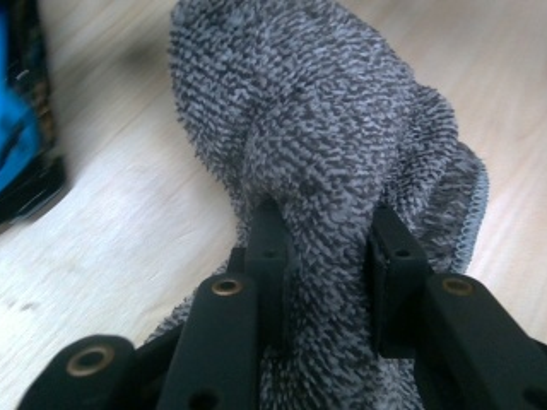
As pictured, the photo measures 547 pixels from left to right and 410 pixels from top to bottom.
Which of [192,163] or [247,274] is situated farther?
[192,163]

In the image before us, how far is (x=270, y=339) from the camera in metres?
0.074

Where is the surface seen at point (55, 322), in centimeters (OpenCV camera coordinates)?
(-6.2, 3.3, 10.6)

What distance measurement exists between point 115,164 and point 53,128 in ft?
0.066

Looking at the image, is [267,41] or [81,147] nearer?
[267,41]

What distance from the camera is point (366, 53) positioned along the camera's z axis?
0.278ft

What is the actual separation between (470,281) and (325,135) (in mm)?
39

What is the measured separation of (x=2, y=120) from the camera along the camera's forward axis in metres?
0.089

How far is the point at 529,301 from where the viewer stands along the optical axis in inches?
5.89

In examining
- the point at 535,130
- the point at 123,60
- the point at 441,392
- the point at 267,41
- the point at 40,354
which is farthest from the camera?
the point at 535,130

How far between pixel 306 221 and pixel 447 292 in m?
0.029

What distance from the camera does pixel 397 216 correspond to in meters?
0.082

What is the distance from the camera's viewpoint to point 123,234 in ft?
0.379

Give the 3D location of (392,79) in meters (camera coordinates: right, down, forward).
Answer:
(0.027, -0.029, 0.084)

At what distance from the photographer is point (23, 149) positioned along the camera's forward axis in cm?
9.2

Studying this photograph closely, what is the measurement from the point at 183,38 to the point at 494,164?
14.0cm

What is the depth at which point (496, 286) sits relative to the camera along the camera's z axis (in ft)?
0.480

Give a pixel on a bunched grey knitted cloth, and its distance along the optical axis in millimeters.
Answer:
(325,111), 79 millimeters
